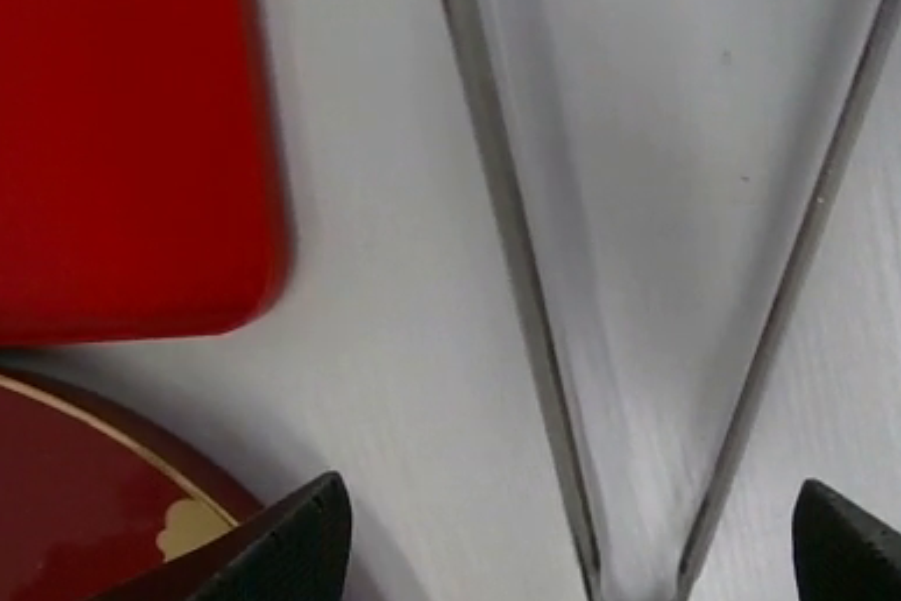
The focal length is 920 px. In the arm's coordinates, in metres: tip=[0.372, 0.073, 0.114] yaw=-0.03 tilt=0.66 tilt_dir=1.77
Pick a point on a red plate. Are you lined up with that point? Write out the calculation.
Red plate: pixel (15, 485)
Where the gripper would land if lowered vertically: (642, 371)
Gap right in the picture ≈ -0.199 m
Gap up in the picture ≈ -0.044 m
Picture right, in the arm's axes = (cos(yaw), sin(yaw)) = (cos(-0.03), sin(-0.03)) = (1.000, -0.030)
Picture up, in the arm's axes = (-sin(yaw), cos(yaw)) = (0.030, 1.000)
Move = gap right × picture right + gap up × picture up = -0.199 × (1.000, -0.030) + (-0.044) × (0.030, 1.000) = (-0.200, -0.038) m
Target = tip + move = (0.372, 0.073) + (-0.200, -0.038) = (0.172, 0.035) m
Distance to move = √((-0.200)² + (-0.038)²) = 0.204 m
Lined up (within 0.02 m)? 0.204 ≥ 0.02, so no
